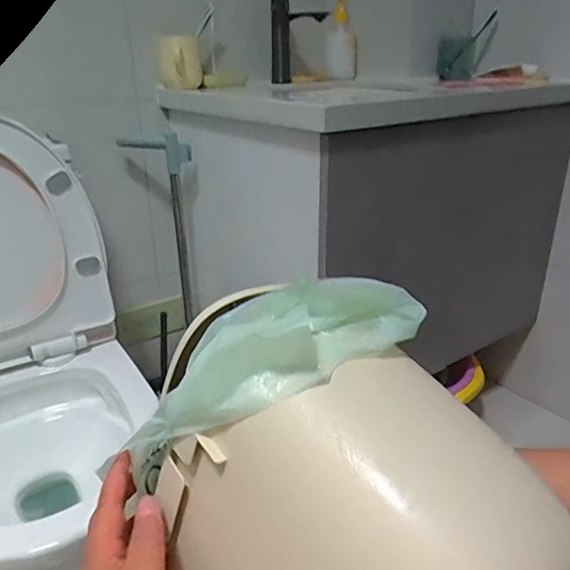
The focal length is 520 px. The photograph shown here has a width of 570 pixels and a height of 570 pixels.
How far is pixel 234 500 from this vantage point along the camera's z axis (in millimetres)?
293

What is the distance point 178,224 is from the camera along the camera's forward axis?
3.786 ft

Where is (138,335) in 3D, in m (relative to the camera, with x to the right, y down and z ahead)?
(-0.350, 0.120, 1.251)

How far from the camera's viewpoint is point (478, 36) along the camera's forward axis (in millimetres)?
1213

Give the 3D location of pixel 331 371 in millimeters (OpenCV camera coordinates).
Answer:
(25, 46, 278)

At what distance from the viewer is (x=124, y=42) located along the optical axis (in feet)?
3.456

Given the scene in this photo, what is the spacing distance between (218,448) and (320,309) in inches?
3.84

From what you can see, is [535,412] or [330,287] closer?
[330,287]

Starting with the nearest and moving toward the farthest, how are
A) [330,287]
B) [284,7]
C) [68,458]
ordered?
[330,287] < [68,458] < [284,7]

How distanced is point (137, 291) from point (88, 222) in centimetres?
41.9

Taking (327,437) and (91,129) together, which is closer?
(327,437)

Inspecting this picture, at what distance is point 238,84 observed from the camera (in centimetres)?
114.5

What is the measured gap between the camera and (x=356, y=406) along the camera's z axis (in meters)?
0.276

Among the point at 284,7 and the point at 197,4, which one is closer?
the point at 197,4

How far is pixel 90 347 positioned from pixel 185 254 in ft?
1.075

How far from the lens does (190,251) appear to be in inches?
46.70

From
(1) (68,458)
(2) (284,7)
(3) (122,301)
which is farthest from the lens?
(3) (122,301)

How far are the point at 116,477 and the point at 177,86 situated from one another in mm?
909

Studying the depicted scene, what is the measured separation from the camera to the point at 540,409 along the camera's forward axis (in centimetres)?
142.0

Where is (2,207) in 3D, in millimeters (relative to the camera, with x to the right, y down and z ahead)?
(-440, -120, 815)

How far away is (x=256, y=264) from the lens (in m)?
1.144

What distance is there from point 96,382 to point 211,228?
0.407 meters

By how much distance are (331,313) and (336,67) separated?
1.191m
